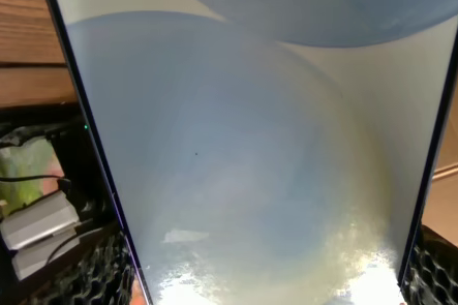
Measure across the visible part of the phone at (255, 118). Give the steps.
True span ≈ 7.5 cm
Edge pixels: (87, 118), (445, 118)
Span in the image = 445 - 87 = 358 px
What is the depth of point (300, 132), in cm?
7.2
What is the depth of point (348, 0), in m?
0.059
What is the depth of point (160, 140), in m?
0.073
